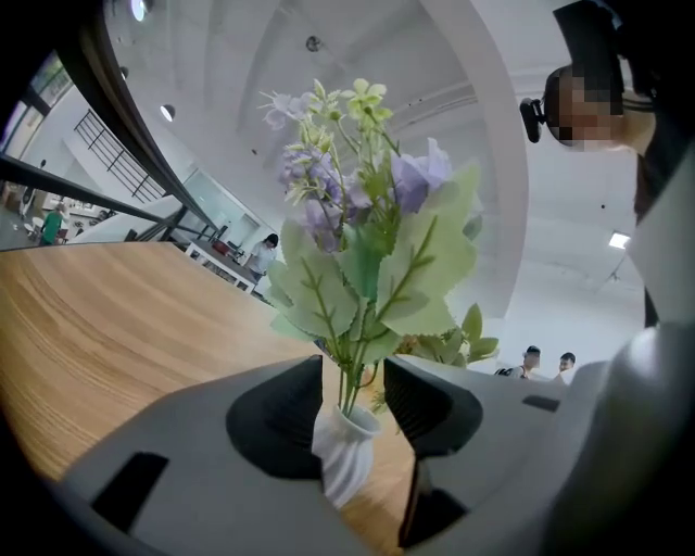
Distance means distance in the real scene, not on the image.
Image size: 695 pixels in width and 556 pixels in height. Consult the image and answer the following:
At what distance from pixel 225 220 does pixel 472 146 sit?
21.578 ft

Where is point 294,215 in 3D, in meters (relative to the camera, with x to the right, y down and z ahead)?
(-1.819, -2.033, 5.079)

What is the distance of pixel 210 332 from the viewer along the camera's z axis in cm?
26.8

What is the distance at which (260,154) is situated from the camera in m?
3.711

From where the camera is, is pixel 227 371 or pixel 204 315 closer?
pixel 227 371

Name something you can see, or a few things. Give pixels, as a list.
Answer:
- small white ribbed vase (345, 457)

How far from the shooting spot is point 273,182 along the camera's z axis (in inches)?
172.97

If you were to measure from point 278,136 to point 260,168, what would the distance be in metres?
1.607

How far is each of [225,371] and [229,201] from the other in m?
6.368

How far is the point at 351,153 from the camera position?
251.8 centimetres

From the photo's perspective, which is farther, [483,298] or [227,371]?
[483,298]

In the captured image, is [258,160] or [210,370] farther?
[258,160]

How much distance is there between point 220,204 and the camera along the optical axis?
439.4cm

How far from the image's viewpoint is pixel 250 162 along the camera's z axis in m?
3.850

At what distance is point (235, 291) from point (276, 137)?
4.139 metres

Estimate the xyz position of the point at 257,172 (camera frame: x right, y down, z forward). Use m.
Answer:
(-2.781, -3.178, 4.079)

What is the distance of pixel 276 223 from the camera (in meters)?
5.084

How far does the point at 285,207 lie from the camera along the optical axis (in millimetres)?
4919
